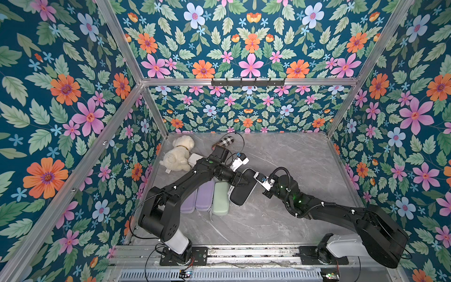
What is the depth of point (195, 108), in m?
1.107
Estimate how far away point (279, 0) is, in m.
0.686
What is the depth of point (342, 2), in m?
0.697
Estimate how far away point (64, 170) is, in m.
0.564
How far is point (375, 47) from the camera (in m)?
0.823
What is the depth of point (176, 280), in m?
0.711
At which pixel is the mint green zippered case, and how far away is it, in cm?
(220, 206), 86.5 cm
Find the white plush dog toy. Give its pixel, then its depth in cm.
(177, 158), 98.9 cm
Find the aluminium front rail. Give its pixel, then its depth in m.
(124, 256), 0.767 m
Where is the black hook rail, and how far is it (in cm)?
(227, 84), 94.1 cm
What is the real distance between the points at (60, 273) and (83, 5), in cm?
92.2
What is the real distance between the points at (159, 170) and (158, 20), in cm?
75.1
